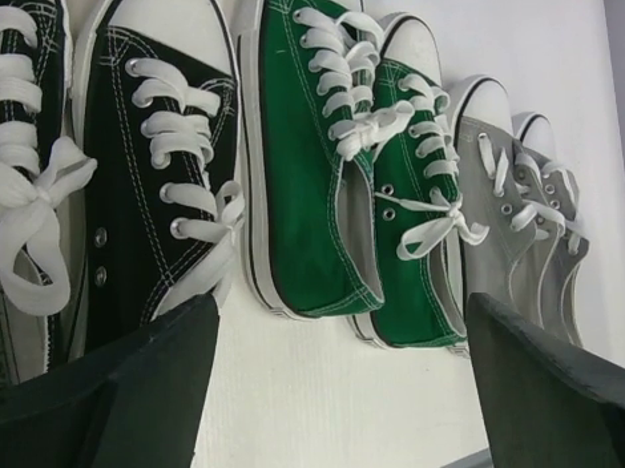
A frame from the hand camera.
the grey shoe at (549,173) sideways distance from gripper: 19.8 centimetres to the right
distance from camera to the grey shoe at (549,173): 48.9 centimetres
